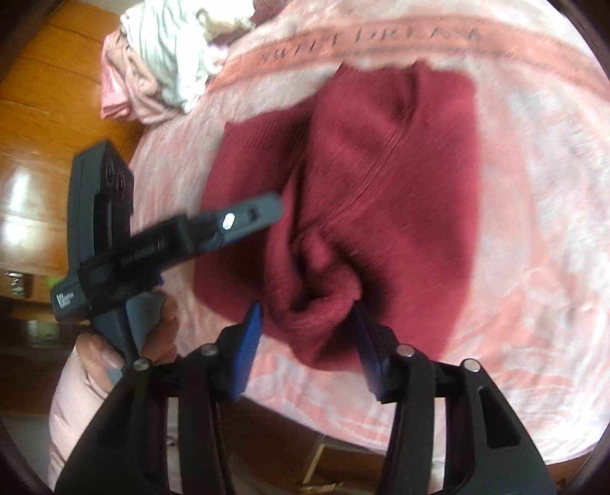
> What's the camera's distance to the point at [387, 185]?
14 centimeters
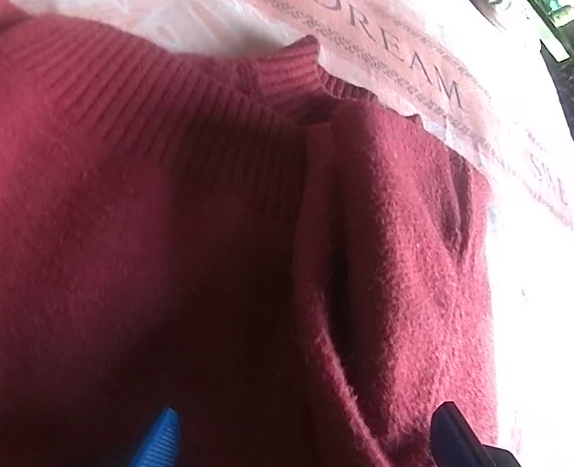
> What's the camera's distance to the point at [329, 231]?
17 centimeters
